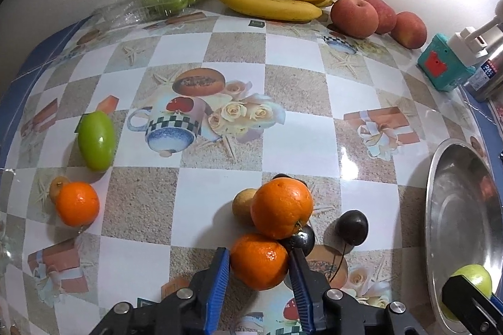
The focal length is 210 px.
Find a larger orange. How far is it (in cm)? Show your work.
Location: (281, 206)
Edge pixels: (255, 225), (309, 189)
Size in the image = sqrt((309 - 255)^2 + (225 - 189)^2) = 65 px
Real size ≈ 3.5 cm
Depth = focal length * real size / size in the image = 210 * 3.5 / 65 = 11.3 cm
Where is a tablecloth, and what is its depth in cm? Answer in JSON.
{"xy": [197, 195], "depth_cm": 15.6}
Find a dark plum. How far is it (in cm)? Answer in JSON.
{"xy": [302, 238], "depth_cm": 13.1}
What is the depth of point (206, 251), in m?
0.15
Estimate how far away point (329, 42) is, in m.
0.21
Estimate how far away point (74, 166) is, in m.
0.15
